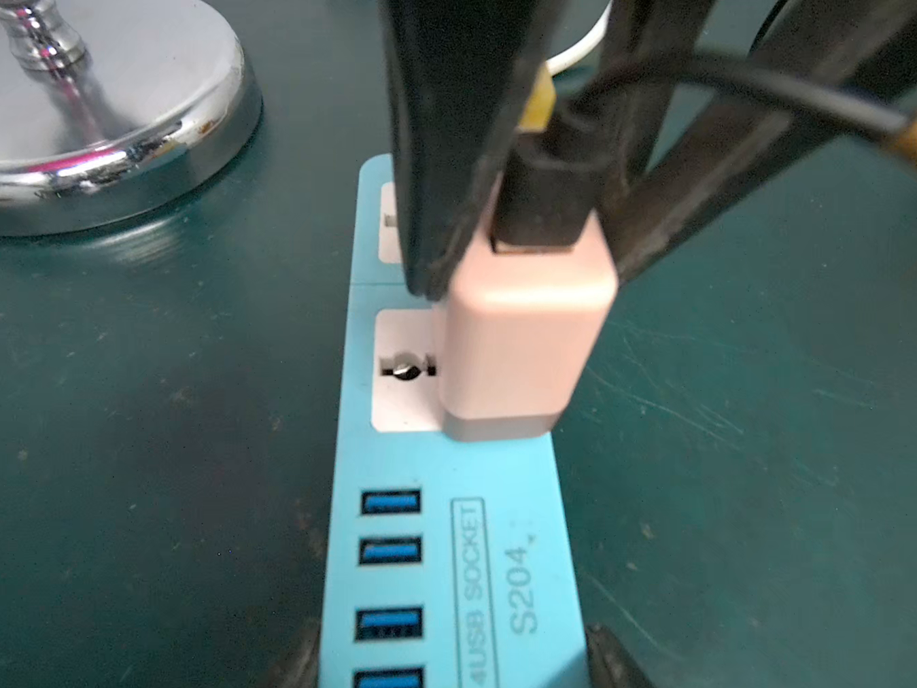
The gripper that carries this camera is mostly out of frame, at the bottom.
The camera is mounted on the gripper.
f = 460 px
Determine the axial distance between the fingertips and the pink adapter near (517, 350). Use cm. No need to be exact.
Around 1 centimetre forward.
